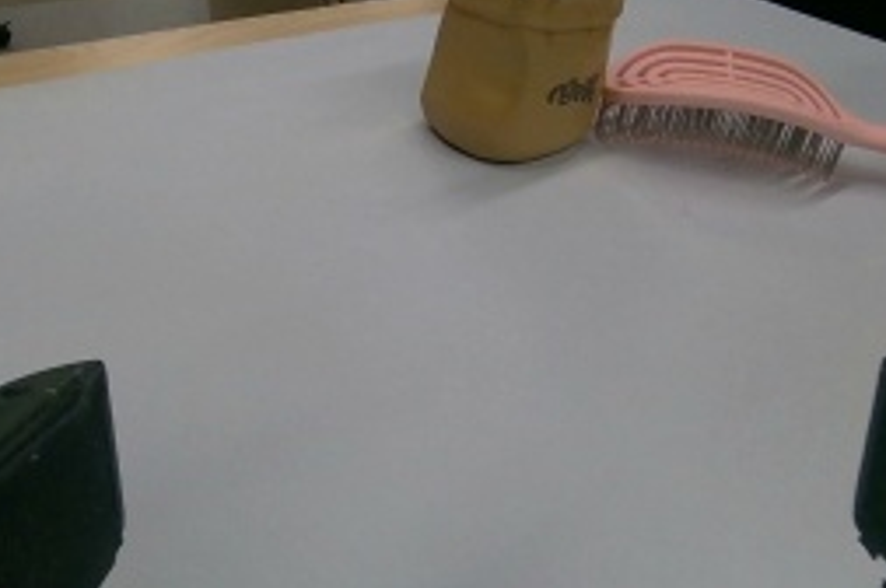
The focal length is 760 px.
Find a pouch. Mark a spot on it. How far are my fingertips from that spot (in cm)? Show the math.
Where the fingertips would meet: pixel (476, 383), depth: about 11.2 cm
Pouch: pixel (523, 50), depth: about 30.8 cm
Forward = object depth - fingertip depth = 30.8 - 11.2 = 19.6 cm
Right of the fingertips: about 3.8 cm
Down from the fingertips: about -12.4 cm
Total distance = sqrt(forward^2 + right^2 + down^2) = sqrt(19.6^2 + 3.8^2 + (-12.4)^2) = 23.5 cm
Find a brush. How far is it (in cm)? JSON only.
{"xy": [817, 127], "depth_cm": 34.7}
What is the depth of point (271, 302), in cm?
24.8
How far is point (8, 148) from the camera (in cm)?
31.1
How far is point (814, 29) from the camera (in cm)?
57.2
